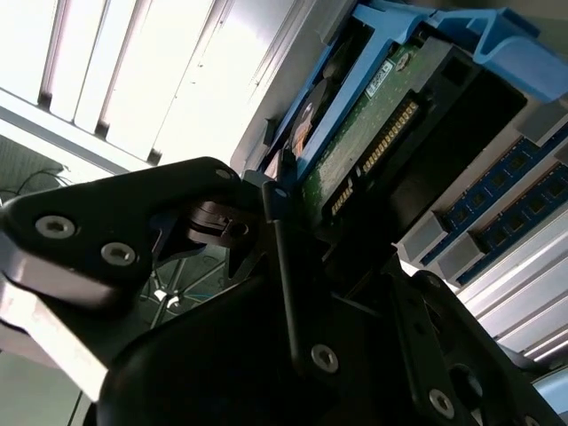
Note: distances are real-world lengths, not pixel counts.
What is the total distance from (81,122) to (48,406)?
61.75 inches

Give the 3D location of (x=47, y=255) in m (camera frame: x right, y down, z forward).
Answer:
(-0.043, 0.008, 0.064)

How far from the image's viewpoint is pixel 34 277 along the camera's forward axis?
65mm

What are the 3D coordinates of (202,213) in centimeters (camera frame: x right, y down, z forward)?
(-2.4, 0.1, 10.7)

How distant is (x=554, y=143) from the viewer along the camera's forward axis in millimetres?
200

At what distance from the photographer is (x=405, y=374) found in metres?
0.075

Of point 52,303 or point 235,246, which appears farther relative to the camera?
point 235,246

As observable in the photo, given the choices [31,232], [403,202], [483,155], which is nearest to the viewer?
[31,232]

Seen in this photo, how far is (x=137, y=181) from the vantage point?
0.093m

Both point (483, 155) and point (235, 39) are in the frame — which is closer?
point (235, 39)

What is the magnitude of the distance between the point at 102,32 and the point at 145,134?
66 millimetres

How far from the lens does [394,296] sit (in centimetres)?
9.8

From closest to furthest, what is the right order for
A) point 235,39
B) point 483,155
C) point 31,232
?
point 31,232 → point 235,39 → point 483,155

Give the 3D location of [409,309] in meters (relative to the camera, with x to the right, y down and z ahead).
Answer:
(0.034, 0.026, 0.094)

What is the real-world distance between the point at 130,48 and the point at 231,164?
96mm

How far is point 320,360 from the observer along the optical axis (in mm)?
66

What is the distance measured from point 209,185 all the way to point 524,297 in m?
0.330

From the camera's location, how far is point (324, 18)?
0.189 m

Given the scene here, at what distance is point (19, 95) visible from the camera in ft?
0.770

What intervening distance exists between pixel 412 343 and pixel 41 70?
26.6 cm

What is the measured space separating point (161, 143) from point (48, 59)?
0.084 metres

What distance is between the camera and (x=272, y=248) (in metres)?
0.094

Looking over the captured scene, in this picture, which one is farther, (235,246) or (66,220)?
(235,246)
